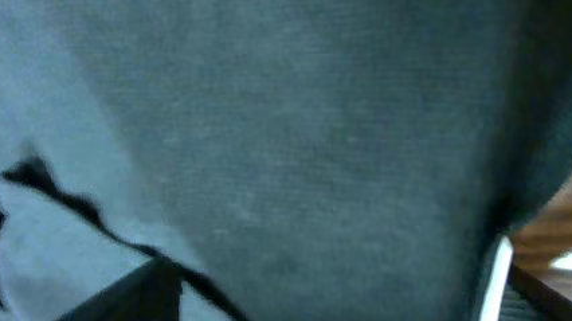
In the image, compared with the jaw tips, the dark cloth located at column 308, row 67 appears higher.
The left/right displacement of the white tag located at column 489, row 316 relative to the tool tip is 3 cm right.
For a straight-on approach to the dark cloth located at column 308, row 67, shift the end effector 0 cm left and 4 cm up.
